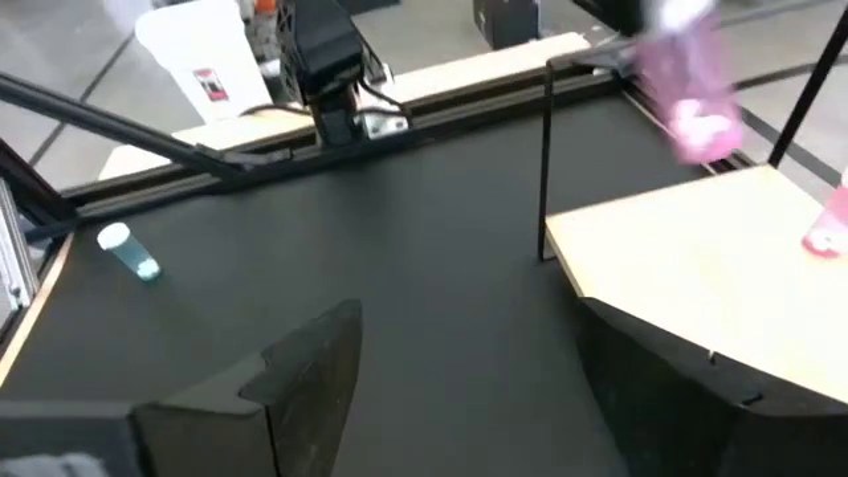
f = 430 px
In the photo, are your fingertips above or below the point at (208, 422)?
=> In the photo, the fingertips are above the point at (208, 422).
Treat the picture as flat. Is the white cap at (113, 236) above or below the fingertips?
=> In the picture, the white cap at (113, 236) is above the fingertips.
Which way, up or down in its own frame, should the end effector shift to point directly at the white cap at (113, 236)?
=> Move the gripper down.
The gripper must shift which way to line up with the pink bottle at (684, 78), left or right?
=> Easy: right.
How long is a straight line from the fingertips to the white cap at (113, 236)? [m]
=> 0.434 meters away.
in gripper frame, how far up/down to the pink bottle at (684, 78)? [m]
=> The gripper should go 0.057 meters up.
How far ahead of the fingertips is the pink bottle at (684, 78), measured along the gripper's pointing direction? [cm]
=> The pink bottle at (684, 78): 7.1 centimeters.
